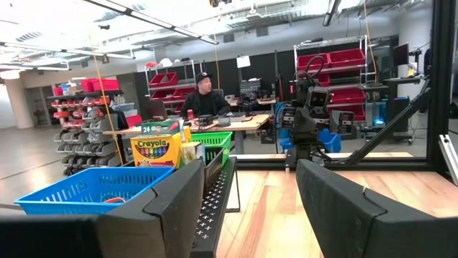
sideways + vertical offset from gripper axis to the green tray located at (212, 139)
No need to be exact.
It's 0.06 meters to the left and 0.15 meters down in the gripper's frame.
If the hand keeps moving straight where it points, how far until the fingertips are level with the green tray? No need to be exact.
Estimated 0.42 meters.
